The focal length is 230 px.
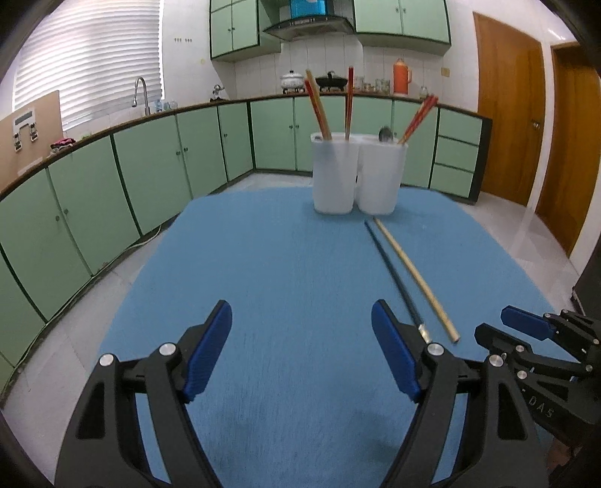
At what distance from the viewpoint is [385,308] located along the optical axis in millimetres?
103

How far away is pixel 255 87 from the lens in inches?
86.76

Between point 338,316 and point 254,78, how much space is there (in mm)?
2867

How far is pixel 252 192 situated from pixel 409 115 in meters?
1.577

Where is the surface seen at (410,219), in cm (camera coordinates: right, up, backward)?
(18.2, 4.5, -35.6)

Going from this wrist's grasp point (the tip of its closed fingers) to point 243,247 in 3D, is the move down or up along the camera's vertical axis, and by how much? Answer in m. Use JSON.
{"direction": "up", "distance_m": 0.034}

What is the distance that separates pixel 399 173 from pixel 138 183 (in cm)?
138.9

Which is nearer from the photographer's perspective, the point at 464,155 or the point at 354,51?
the point at 464,155

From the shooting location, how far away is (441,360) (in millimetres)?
64

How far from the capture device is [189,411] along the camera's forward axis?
0.129 m

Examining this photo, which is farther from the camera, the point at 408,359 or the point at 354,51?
the point at 354,51

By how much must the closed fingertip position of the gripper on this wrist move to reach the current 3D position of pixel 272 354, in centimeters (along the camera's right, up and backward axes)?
(-2.4, -5.6, -4.8)

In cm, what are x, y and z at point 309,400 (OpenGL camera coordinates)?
(0.6, -11.4, -14.4)

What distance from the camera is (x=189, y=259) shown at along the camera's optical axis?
0.948ft

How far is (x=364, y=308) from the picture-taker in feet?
0.709

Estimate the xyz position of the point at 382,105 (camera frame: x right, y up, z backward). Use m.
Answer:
(0.612, 1.075, -1.452)

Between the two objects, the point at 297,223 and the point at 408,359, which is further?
the point at 297,223

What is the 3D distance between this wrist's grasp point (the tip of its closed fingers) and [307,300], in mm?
99

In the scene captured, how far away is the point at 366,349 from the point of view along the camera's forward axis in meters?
0.178

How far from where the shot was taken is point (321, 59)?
179.1 cm

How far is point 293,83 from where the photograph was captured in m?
1.768

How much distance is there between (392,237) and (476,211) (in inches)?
69.29

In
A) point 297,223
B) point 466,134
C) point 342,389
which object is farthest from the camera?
point 466,134

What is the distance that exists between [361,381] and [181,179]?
5.335ft

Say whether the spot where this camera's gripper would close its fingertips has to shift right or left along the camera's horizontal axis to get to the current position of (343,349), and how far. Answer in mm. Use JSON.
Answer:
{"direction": "right", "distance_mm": 36}

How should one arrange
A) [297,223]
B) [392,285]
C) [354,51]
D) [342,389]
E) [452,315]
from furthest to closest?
1. [354,51]
2. [297,223]
3. [392,285]
4. [452,315]
5. [342,389]

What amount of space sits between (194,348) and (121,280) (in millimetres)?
1300
